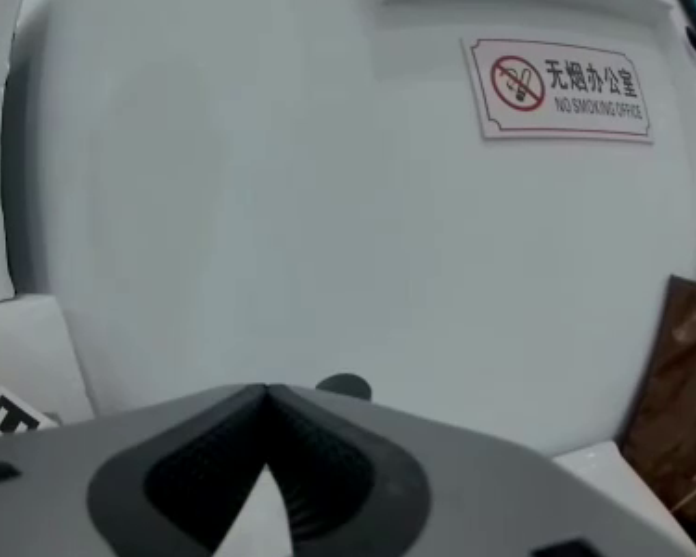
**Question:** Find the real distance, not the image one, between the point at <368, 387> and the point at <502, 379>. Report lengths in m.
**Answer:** My estimate is 0.174 metres.

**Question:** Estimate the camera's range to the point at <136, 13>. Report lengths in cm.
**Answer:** Approximately 22.2 centimetres.

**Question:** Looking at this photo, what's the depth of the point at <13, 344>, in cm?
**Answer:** The point at <13, 344> sits about 19.0 centimetres away.

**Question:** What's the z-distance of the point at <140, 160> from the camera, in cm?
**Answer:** 26.8 centimetres, roughly.

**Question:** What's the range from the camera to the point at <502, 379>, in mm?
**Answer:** Close to 312 millimetres.

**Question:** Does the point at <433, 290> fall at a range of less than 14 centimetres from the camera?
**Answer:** No.

